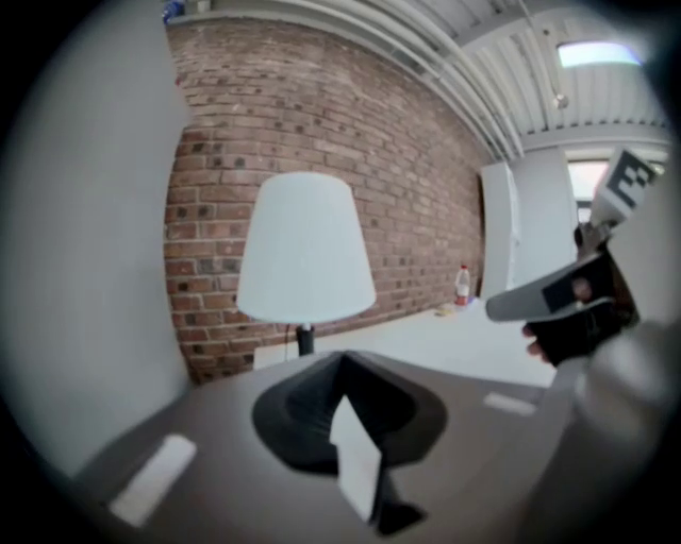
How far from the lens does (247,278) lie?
0.558 ft

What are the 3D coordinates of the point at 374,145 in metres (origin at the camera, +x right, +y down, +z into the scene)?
(0.152, -0.602, 0.630)

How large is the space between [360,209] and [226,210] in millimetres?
498

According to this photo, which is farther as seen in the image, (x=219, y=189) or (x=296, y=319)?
(x=219, y=189)

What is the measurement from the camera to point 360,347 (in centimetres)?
43.4

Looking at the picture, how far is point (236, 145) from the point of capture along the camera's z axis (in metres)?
0.404

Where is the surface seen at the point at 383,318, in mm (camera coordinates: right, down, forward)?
(209, 229, 770)

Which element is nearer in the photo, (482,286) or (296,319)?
(296,319)

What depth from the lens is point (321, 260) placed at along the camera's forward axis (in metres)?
0.173

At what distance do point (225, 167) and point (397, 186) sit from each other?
2.407 ft

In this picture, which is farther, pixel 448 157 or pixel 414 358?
pixel 448 157

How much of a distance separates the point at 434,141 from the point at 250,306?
1.366m

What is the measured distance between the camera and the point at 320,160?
54.1 cm

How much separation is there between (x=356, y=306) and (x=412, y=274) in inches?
29.18

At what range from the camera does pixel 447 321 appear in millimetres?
574

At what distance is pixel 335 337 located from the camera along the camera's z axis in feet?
1.605

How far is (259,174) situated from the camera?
17.98 inches

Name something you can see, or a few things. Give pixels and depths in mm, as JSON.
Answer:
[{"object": "lamp", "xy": [306, 250], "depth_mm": 169}]
